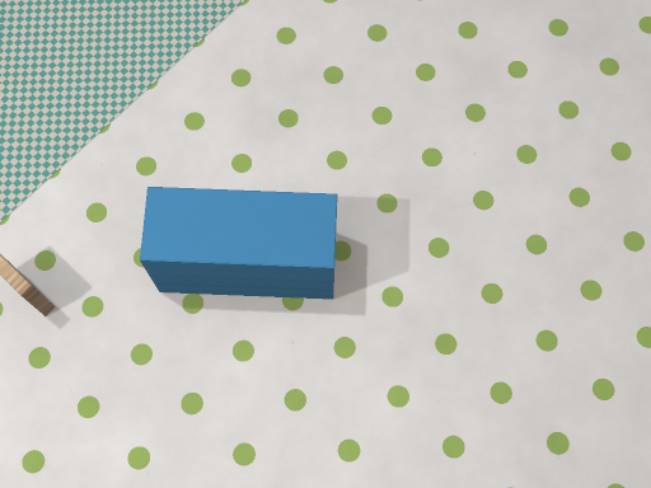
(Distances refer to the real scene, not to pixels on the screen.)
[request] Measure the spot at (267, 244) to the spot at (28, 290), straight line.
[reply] 17 cm
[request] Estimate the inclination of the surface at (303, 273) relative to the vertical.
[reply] 0 deg
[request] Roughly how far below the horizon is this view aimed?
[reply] 72 deg
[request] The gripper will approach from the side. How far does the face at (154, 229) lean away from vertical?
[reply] 90 deg
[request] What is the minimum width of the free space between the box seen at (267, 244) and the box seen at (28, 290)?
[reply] 8 cm
